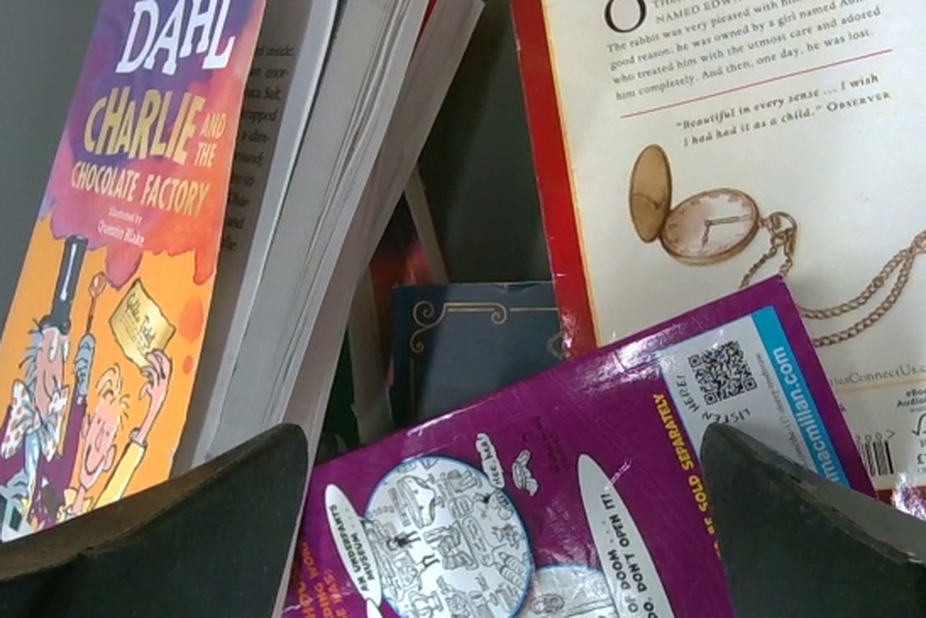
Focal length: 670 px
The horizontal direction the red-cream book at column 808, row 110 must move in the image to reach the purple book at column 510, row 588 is left.
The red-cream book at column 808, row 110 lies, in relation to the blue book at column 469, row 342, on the right side of it in the image.
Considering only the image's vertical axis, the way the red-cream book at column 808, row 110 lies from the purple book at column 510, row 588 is up.
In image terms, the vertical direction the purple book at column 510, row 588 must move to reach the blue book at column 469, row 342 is up.
